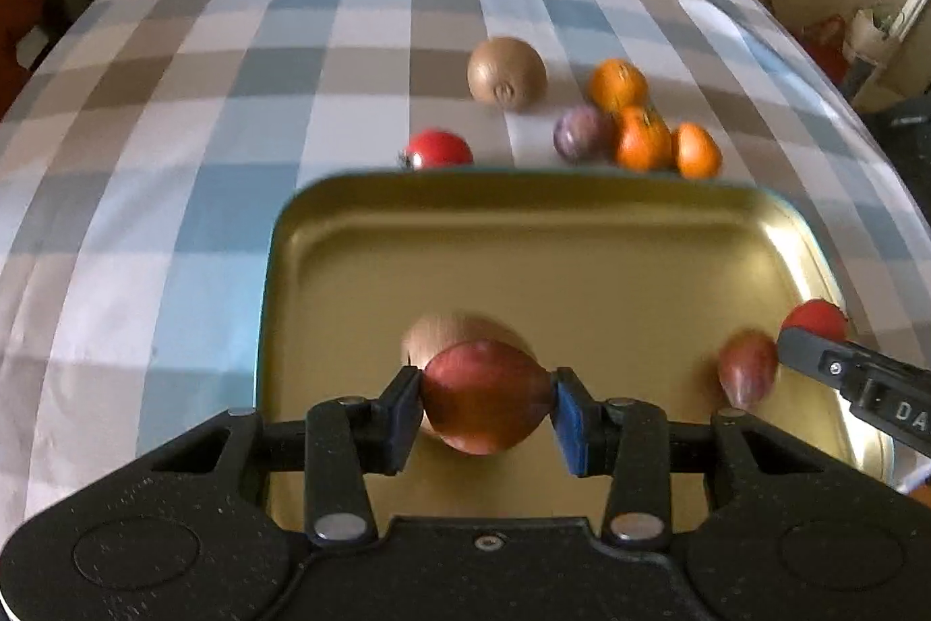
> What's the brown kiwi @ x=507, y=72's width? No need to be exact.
50 millimetres
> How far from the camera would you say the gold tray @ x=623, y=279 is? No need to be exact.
261 millimetres
